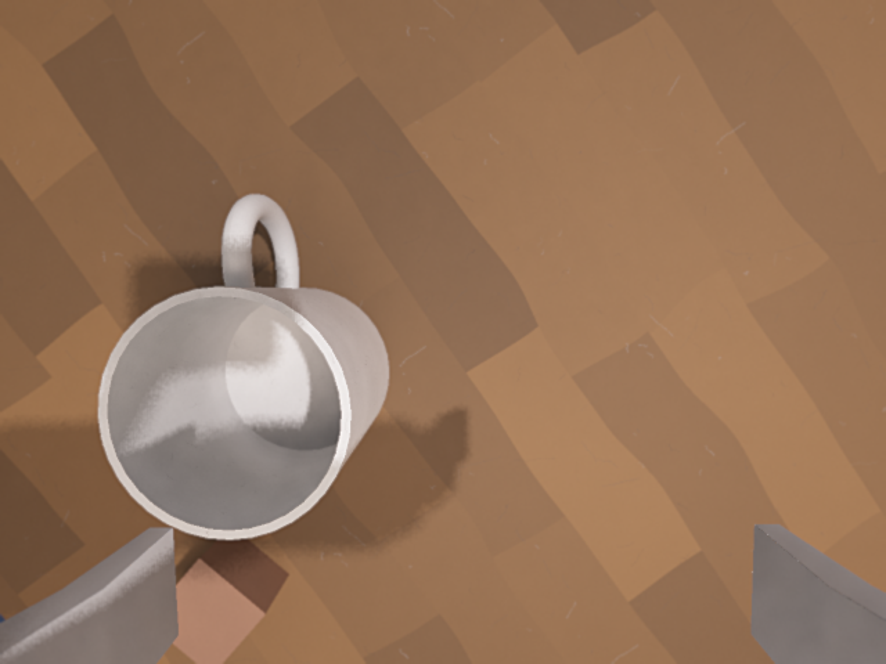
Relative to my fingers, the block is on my left.
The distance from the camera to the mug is 307mm.
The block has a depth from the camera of 278mm.
